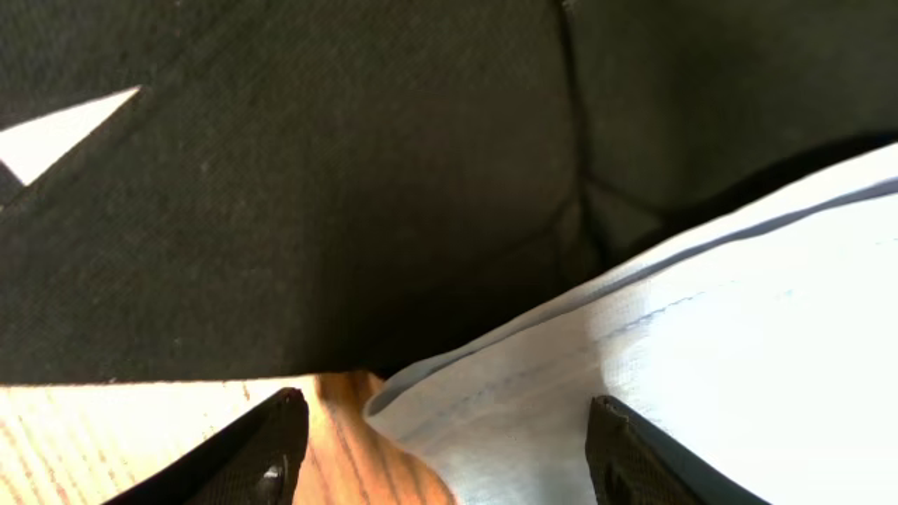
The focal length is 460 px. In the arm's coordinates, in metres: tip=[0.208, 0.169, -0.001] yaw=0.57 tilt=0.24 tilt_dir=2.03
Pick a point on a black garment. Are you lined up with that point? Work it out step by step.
Black garment: at (375, 167)
Where the gripper would land: (446, 414)
Gap right in the image ≈ -0.012 m
Gap up in the image ≈ 0.052 m
Image right, in the arm's axes = (cos(yaw), sin(yaw)) = (cos(0.57), sin(0.57)) = (0.842, 0.540)
Image up, in the arm's axes = (-sin(yaw), cos(yaw)) = (-0.540, 0.842)
Move = gap right · image right + gap up · image up = -0.012 · (0.842, 0.540) + 0.052 · (-0.540, 0.842) = (-0.038, 0.037) m
Target = tip + move = (0.208, 0.169) + (-0.038, 0.037) = (0.170, 0.206) m
Length of the move = √((-0.038)² + 0.037²) = 0.053 m
Lined up (within 0.02 m)? 0.053 ≥ 0.02, so no
